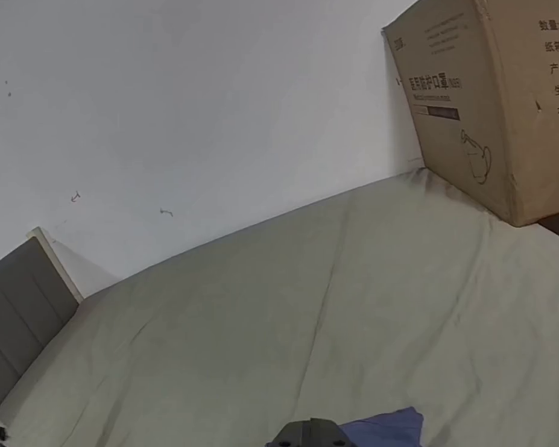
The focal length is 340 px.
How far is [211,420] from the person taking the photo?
41.7 centimetres

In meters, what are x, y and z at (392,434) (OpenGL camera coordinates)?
(0.115, -0.214, -0.290)

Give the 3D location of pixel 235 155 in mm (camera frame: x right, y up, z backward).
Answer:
(-152, 235, -1168)

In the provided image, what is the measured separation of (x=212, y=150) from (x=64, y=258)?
2.703ft

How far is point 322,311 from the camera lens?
56.3 centimetres

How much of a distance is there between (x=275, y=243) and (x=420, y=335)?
58.6 centimetres

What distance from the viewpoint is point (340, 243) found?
2.583 feet

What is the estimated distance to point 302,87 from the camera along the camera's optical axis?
108.6 centimetres

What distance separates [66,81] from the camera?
1.079 metres

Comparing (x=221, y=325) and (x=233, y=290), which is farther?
(x=233, y=290)

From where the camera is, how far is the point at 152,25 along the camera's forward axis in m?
1.019

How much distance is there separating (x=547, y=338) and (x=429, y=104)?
736 mm

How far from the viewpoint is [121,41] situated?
1038mm

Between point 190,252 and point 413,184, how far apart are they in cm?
79.6

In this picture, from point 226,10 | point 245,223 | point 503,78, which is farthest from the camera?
point 245,223

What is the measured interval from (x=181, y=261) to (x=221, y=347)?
2.120ft

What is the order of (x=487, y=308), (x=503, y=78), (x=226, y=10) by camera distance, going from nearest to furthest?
(x=487, y=308) < (x=503, y=78) < (x=226, y=10)

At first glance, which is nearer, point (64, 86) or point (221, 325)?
point (221, 325)

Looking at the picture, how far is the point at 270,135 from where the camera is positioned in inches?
44.97

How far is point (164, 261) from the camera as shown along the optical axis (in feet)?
4.202

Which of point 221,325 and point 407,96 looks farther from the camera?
point 407,96

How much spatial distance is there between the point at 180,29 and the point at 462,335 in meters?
1.177

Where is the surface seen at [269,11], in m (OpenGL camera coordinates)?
(-0.043, 0.701, -1.003)
